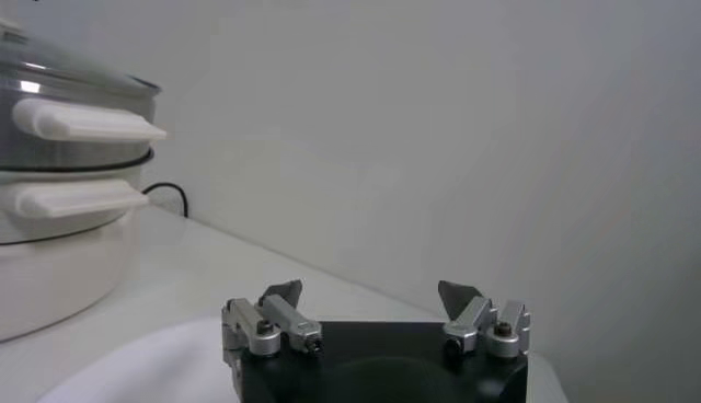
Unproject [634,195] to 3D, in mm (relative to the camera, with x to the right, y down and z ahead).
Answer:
(346, -9, 438)

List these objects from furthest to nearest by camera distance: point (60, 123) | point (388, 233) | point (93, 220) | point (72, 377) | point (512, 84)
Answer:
point (388, 233), point (512, 84), point (93, 220), point (72, 377), point (60, 123)

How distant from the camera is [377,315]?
499 millimetres

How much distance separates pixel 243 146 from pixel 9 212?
365mm

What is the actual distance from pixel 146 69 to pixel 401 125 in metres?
0.467

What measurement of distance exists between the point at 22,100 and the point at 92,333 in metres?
0.212

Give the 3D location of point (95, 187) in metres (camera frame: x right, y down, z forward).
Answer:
(-0.208, -0.012, 0.285)

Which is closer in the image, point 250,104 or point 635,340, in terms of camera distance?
point 635,340

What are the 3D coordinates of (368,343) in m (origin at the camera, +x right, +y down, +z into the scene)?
(0.006, 0.059, 0.151)

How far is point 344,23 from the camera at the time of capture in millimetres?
525

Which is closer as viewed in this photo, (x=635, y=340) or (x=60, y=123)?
(x=60, y=123)

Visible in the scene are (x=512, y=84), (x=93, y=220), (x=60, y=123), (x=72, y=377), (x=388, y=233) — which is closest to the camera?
(x=60, y=123)

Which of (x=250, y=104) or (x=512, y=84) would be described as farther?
(x=250, y=104)

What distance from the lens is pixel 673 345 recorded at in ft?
1.484

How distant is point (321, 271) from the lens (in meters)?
0.586

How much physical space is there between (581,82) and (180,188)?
63.7 cm

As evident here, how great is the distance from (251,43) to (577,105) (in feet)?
1.573

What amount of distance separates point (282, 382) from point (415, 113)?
1.437 ft

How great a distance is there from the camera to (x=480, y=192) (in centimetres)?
49.3

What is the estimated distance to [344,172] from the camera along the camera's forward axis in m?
0.551

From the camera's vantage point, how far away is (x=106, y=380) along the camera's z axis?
26.7 centimetres

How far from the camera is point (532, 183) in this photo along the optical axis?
0.471m

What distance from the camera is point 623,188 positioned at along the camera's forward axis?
44.1 centimetres
